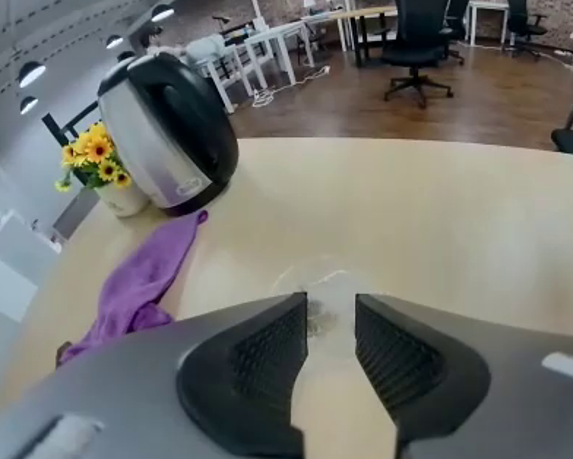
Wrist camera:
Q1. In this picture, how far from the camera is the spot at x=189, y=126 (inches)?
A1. 9.9 in or so.

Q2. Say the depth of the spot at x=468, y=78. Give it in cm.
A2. 157.7 cm or so.

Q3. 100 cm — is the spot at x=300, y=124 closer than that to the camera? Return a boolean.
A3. False

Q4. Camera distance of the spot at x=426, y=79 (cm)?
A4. Its depth is about 151.7 cm.

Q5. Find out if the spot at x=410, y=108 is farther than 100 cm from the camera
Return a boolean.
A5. True

